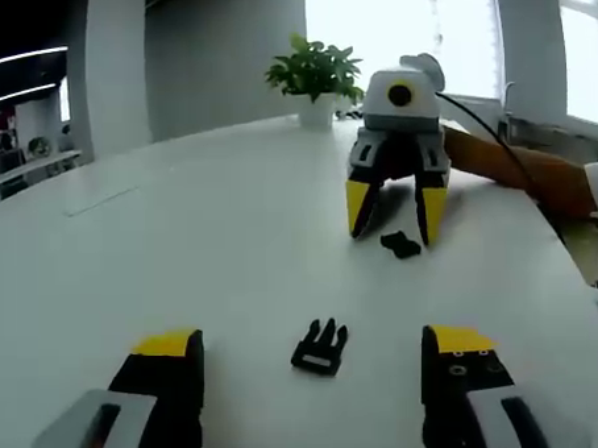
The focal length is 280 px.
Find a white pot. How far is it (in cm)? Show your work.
Pixel: (315, 113)
Opposite edges: (298, 112), (333, 112)
Apparent size = 333 − 298 = 35 px
True size ≈ 12.8 cm
Distance from the camera = focal length × true size ÷ apparent size = 280 × 12.8 ÷ 35 = 102.4 cm
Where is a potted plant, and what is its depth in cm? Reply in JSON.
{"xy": [319, 74], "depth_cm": 92.5}
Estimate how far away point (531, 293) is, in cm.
12.8
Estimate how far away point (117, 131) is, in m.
2.45
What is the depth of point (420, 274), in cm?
16.7
